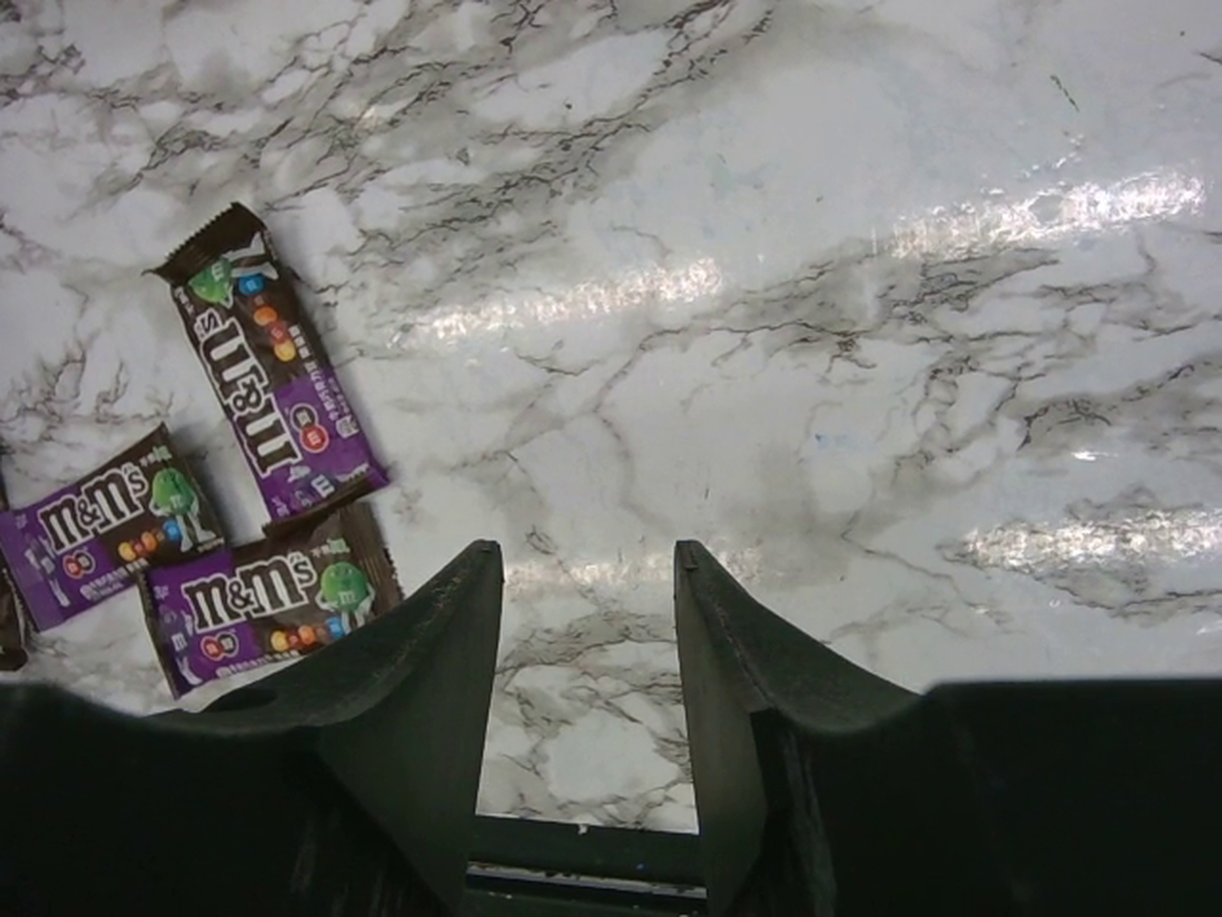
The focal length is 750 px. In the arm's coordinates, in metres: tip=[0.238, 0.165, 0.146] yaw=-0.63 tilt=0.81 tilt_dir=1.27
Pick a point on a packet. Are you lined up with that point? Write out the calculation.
Packet: at (252, 335)
Going straight down, the gripper lands at: (717, 474)
Offset right in the image ≈ -0.185 m
Offset up in the image ≈ 0.054 m
Image right, in the arm's axes = (cos(yaw), sin(yaw)) = (cos(-0.63), sin(-0.63)) = (0.808, -0.589)
Image up, in the arm's axes = (-sin(yaw), cos(yaw)) = (0.589, 0.808)
Move = offset right × image right + offset up × image up = -0.185 × (0.808, -0.589) + 0.054 × (0.589, 0.808) = (-0.118, 0.153) m
New position = tip + move = (0.238, 0.165) + (-0.118, 0.153) = (0.120, 0.318) m
Length of the move = √((-0.118)² + 0.153²) = 0.193 m
Lined up (within 0.02 m)? 0.193 ≥ 0.02, so no
